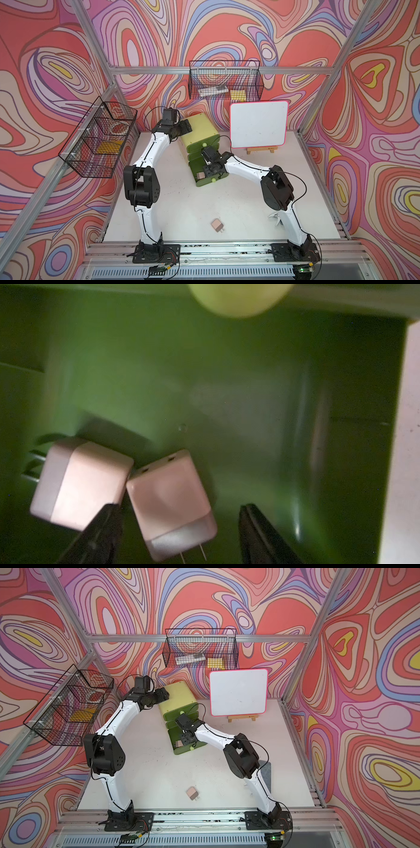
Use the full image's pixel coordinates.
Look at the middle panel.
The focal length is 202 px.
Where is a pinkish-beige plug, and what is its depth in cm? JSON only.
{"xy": [169, 496], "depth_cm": 11.2}
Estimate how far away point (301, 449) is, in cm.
13.9
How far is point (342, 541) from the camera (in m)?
0.11
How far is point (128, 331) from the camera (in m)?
0.14
